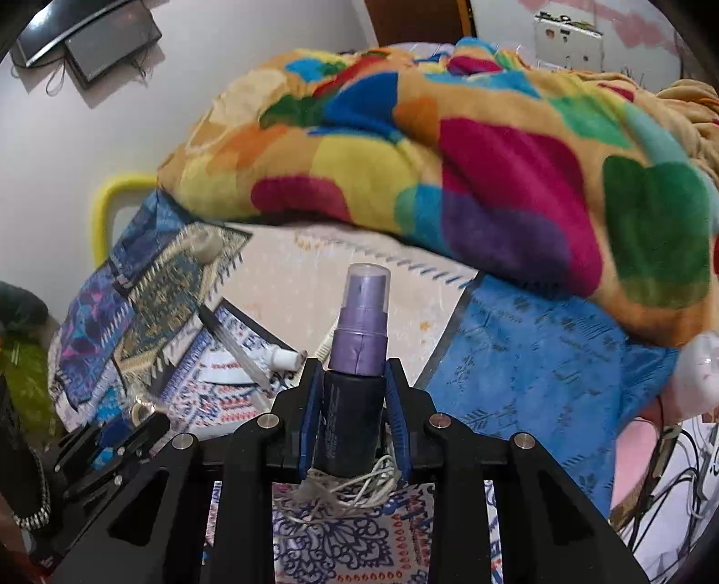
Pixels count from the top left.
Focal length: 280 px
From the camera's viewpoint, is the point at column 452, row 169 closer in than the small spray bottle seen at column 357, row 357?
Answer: no
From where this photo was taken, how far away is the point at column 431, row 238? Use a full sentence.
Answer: The point at column 431, row 238 sits 24.4 centimeters from the camera.
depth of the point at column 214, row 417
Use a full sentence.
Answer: From the viewpoint of this photo, the point at column 214, row 417 is 18.1 centimeters away.
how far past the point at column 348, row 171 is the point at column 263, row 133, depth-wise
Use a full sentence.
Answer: The depth of the point at column 263, row 133 minus the depth of the point at column 348, row 171 comes out to 7.5 centimeters.
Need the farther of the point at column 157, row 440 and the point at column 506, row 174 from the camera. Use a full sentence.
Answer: Measured from the camera, the farther of the point at column 157, row 440 and the point at column 506, row 174 is the point at column 506, row 174.
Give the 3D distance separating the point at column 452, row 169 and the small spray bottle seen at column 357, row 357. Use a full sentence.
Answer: From the point at column 452, row 169 to the small spray bottle seen at column 357, row 357 it is 19.6 centimeters.
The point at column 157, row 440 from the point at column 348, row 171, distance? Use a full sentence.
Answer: The actual distance between the point at column 157, row 440 and the point at column 348, row 171 is close to 28.8 centimeters.
